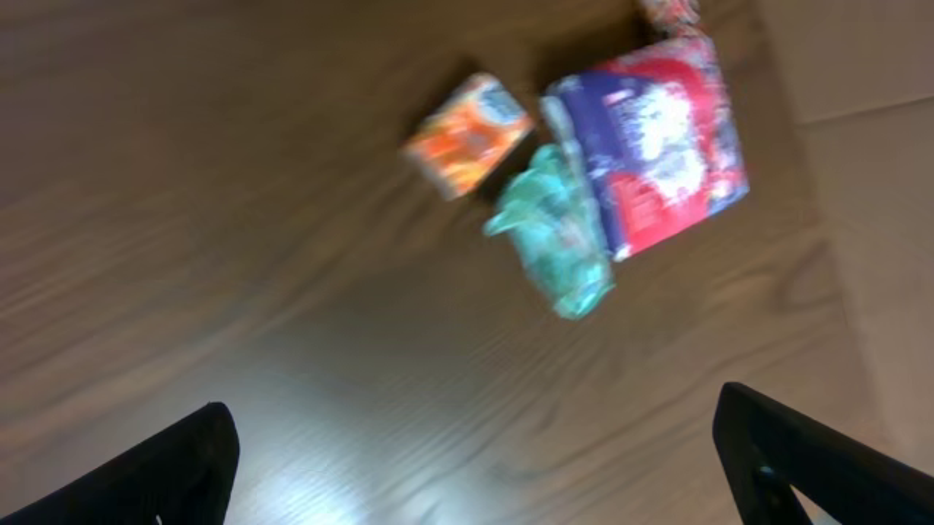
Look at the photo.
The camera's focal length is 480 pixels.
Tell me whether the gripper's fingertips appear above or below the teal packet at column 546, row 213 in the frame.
below

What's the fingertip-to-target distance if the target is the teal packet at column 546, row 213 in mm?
257 millimeters

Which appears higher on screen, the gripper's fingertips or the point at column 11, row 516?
the gripper's fingertips

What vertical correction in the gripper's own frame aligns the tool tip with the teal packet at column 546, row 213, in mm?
38 millimeters down

